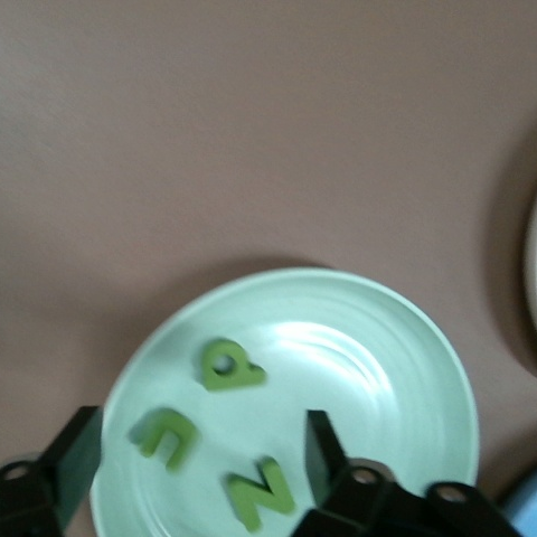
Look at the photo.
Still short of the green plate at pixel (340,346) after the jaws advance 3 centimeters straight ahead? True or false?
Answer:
true
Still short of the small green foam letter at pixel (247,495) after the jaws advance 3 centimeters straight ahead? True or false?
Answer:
true
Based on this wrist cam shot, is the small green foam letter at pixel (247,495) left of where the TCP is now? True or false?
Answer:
false
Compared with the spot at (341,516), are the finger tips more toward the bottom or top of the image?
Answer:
top
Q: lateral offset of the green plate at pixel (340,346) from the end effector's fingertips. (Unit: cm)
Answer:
right 6.9 centimeters
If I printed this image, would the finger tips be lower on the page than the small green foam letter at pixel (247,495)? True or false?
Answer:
false
